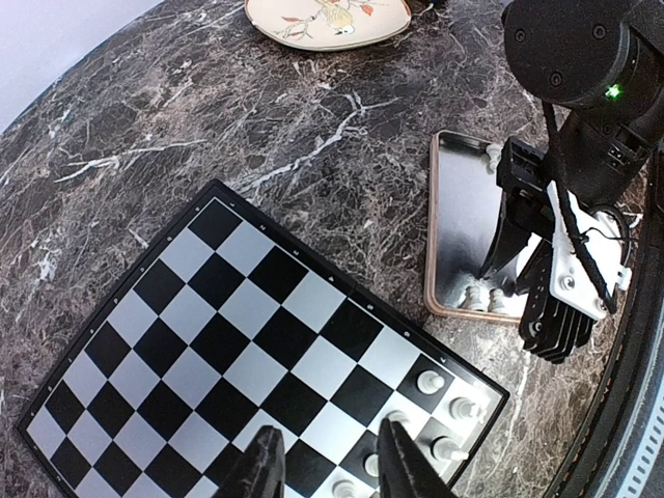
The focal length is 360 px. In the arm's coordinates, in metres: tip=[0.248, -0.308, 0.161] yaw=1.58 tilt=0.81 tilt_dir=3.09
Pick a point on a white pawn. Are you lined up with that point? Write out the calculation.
White pawn: pixel (430, 383)
Spot straight below the gripper: (317, 412)
Offset right in the picture ≈ 0.075 m
Offset up in the picture ≈ 0.016 m
Picture right, in the arm's axes = (cos(yaw), sin(yaw)) = (cos(1.58), sin(1.58)) = (-0.009, 1.000)
Picture up, in the arm's axes = (-sin(yaw), cos(yaw)) = (-1.000, -0.009)
Move = offset right · picture right + offset up · picture up = 0.075 · (-0.009, 1.000) + 0.016 · (-1.000, -0.009) = (-0.017, 0.075) m
New position = tip + move = (0.248, -0.308) + (-0.017, 0.075) = (0.231, -0.233) m
Distance to move = √((-0.017)² + 0.075²) = 0.077 m
Lined up (within 0.02 m)? 0.077 ≥ 0.02, so no
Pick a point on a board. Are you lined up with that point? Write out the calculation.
Board: pixel (231, 332)
Spot straight below the gripper: (317, 412)
Offset right in the picture ≈ -0.058 m
Offset up in the picture ≈ 0.053 m
Picture right, in the arm's axes = (cos(yaw), sin(yaw)) = (cos(1.58), sin(1.58)) = (-0.009, 1.000)
Picture up, in the arm's axes = (-sin(yaw), cos(yaw)) = (-1.000, -0.009)
Move = offset right · picture right + offset up · picture up = -0.058 · (-0.009, 1.000) + 0.053 · (-1.000, -0.009) = (-0.052, -0.058) m
New position = tip + move = (0.248, -0.308) + (-0.052, -0.058) = (0.196, -0.366) m
Distance to move = √((-0.052)² + (-0.058)²) = 0.078 m
Lined up (within 0.02 m)? 0.078 ≥ 0.02, so no
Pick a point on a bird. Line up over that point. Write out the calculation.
Bird: pixel (339, 20)
Spot straight below the gripper: (317, 412)
Offset right in the picture ≈ 0.027 m
Offset up in the picture ≈ 0.411 m
Picture right, in the arm's axes = (cos(yaw), sin(yaw)) = (cos(1.58), sin(1.58)) = (-0.009, 1.000)
Picture up, in the arm's axes = (-sin(yaw), cos(yaw)) = (-1.000, -0.009)
Move = offset right · picture right + offset up · picture up = 0.027 · (-0.009, 1.000) + 0.411 · (-1.000, -0.009) = (-0.411, 0.023) m
New position = tip + move = (0.248, -0.308) + (-0.411, 0.023) = (-0.163, -0.285) m
Distance to move = √((-0.411)² + 0.023²) = 0.412 m
Lined up before the move (within 0.02 m)? 0.412 ≥ 0.02, so no
